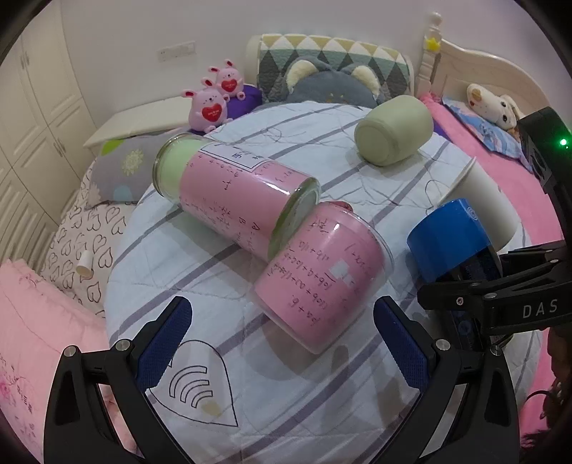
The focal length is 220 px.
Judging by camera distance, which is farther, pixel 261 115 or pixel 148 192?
pixel 261 115

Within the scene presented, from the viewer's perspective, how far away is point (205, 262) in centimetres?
16.9

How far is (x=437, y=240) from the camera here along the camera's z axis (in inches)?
4.96

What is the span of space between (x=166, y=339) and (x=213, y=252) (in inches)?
3.94

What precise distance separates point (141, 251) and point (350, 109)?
380 mm

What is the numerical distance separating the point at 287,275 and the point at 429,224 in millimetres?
110

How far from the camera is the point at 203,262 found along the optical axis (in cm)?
16.9

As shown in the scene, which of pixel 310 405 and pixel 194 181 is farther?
pixel 194 181

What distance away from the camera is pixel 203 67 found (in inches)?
35.24

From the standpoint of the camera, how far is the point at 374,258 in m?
0.11

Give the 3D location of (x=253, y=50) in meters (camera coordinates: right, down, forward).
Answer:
(-0.119, -0.789, 0.695)

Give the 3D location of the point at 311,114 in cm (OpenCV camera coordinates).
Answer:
(4.7, -18.8, 30.9)

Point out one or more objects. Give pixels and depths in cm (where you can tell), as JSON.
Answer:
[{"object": "pale green cup", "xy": [393, 136], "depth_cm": 19.7}, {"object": "wardrobe", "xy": [39, 93]}, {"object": "round striped table", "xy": [222, 357], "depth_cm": 12.8}]

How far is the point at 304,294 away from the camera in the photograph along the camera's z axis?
3.94 inches

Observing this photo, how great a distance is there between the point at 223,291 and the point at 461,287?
0.16 meters

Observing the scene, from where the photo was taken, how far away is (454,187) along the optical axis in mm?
158

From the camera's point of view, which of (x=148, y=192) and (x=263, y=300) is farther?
(x=148, y=192)

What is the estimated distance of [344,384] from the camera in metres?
0.12
